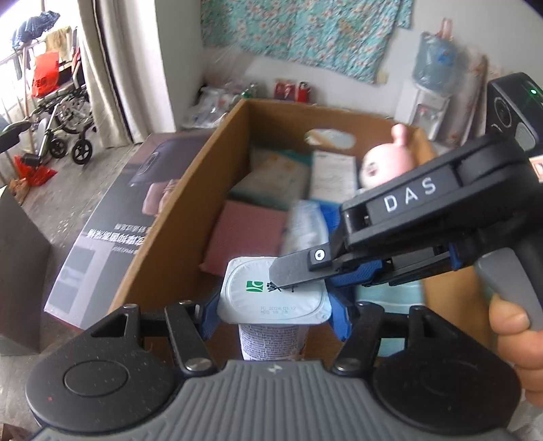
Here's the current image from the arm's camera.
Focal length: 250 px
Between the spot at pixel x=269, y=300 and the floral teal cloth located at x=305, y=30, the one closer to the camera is the spot at pixel x=269, y=300.
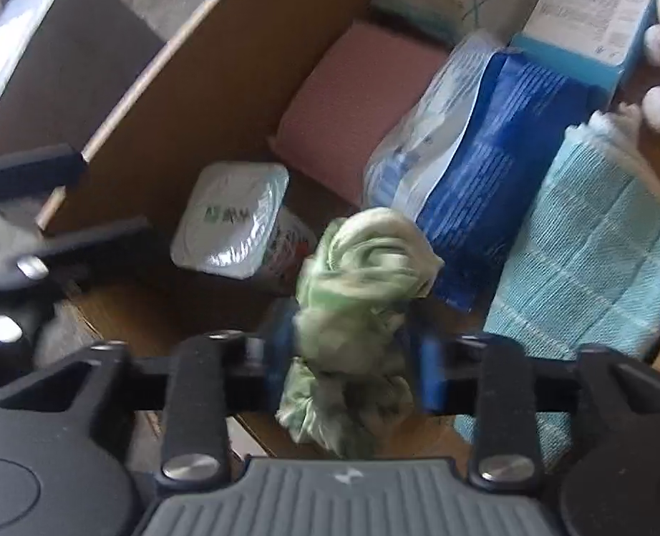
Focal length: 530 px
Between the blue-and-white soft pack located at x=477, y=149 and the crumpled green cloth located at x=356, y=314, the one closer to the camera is the crumpled green cloth.
